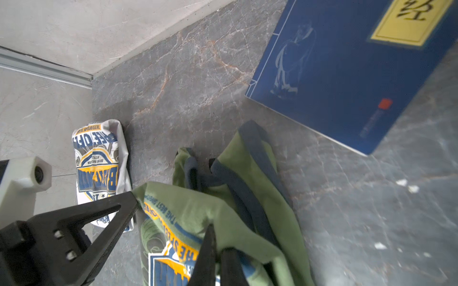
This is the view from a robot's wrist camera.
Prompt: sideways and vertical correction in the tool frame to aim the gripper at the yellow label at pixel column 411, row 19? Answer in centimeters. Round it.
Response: right: 14 centimeters, up: 11 centimeters

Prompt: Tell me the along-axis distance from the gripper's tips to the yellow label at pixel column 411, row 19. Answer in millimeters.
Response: 80 millimeters

